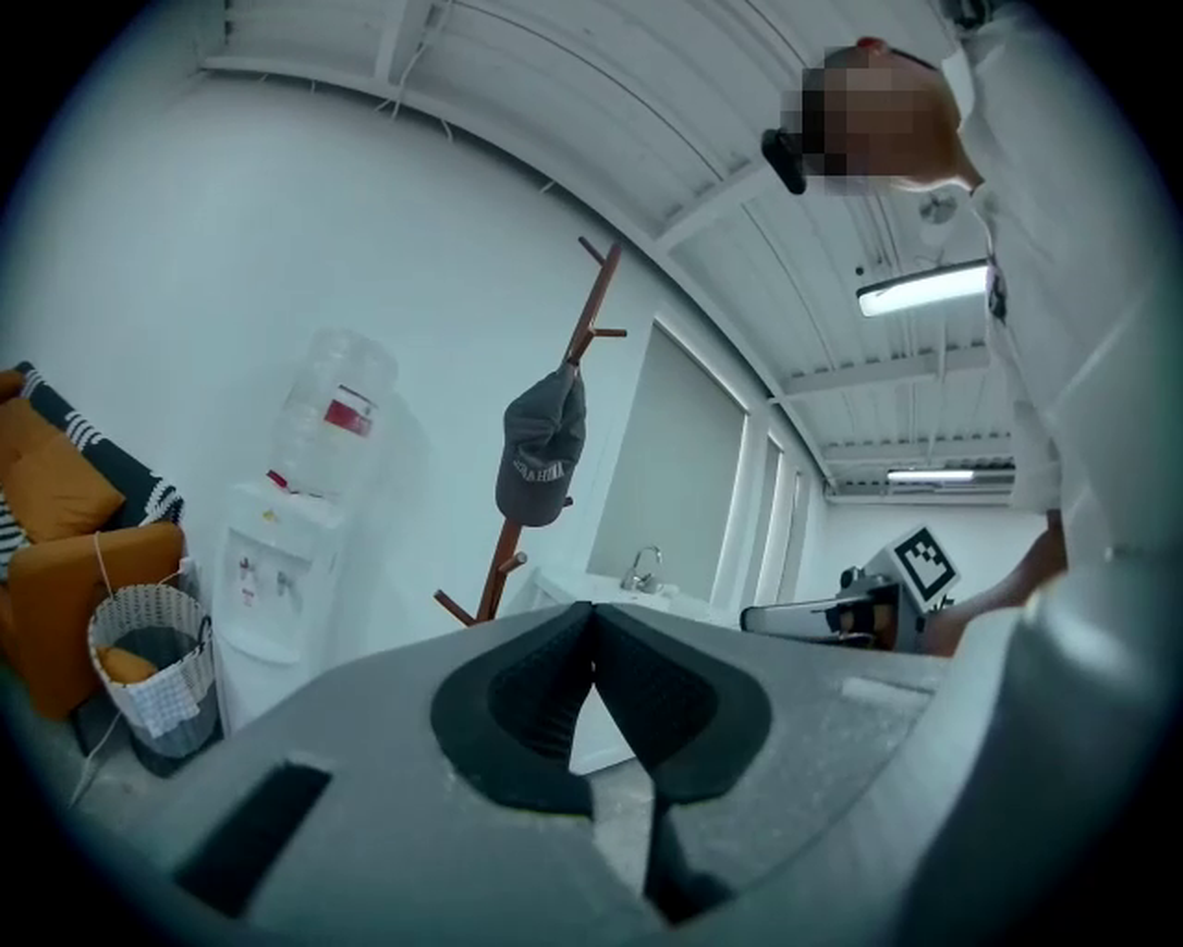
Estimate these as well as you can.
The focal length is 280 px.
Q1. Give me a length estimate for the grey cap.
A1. It measures roughly 25.4 centimetres.

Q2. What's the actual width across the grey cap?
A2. 12.2 centimetres

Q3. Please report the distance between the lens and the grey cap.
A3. About 40.4 centimetres from the camera.

